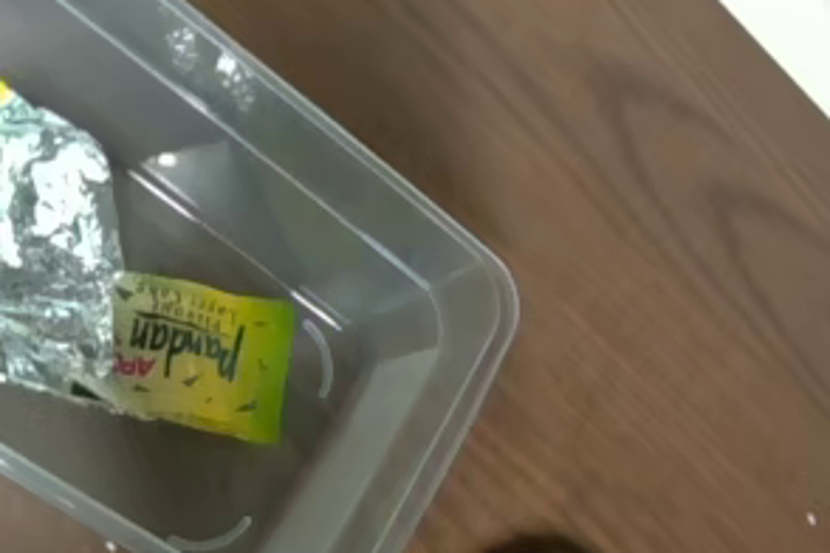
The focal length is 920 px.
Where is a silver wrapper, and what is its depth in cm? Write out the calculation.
Pixel: (18, 238)
Edges: (2, 375), (32, 106)
Apparent span = √((32 − 2)² + (375 − 106)²) = 271 px
Physical span ≈ 8.6 cm
Distance = focal length × physical span ÷ apparent span = 920 × 8.6 ÷ 271 = 29.2 cm
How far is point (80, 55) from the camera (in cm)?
29.4
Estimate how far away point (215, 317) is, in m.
0.34
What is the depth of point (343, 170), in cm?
28.0
